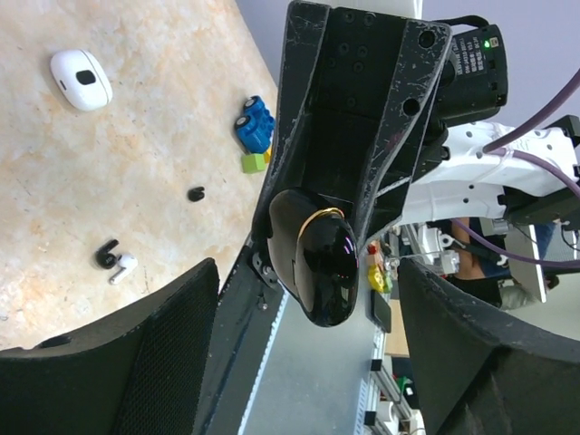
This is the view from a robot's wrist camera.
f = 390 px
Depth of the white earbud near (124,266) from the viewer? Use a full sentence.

The distance from the camera to the white earbud near (124,266) is 38 centimeters.

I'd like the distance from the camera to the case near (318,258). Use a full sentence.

The case near (318,258) has a depth from the camera of 14 centimeters.

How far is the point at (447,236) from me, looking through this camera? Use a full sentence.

From the lens, the point at (447,236) is about 152 centimeters away.

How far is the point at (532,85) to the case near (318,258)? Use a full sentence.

The estimated distance from the case near (318,258) to the point at (532,85) is 73 centimeters.

